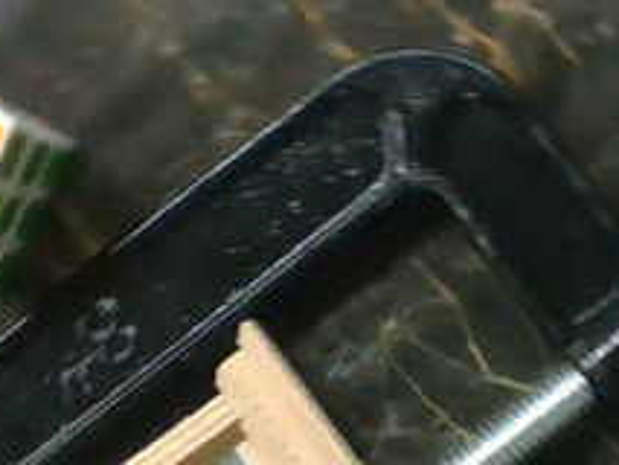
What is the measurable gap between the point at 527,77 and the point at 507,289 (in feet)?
0.209

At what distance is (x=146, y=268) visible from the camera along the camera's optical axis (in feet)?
1.293

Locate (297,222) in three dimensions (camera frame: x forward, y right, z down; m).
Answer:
(0.389, -0.003, -0.003)

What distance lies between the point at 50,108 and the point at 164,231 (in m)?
0.054

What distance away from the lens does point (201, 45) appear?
1.328 feet

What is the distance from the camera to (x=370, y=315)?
1.304 ft

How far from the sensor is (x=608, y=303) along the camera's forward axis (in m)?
0.373

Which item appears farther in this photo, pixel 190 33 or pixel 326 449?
pixel 190 33

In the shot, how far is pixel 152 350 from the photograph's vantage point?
39.3cm

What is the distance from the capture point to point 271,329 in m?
0.400

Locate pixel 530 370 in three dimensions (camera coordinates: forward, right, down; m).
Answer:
(0.393, 0.067, 0.042)

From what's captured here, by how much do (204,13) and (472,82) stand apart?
0.280 feet

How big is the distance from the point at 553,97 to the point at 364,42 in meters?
0.059

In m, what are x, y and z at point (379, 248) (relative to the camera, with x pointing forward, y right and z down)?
(0.397, 0.021, 0.005)

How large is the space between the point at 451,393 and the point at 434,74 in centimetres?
9.6

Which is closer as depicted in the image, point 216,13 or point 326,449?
point 326,449

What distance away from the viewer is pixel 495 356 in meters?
0.394

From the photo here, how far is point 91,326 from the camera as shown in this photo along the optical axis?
1.297 feet

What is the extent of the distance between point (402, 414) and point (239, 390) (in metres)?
0.051

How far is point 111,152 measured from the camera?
40.7cm
